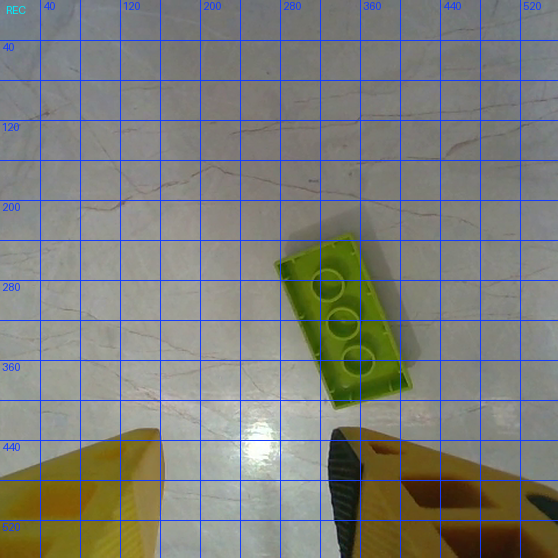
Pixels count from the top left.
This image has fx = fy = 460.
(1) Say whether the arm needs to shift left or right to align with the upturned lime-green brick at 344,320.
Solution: Right
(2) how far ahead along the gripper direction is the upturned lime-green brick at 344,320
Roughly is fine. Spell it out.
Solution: Three inches
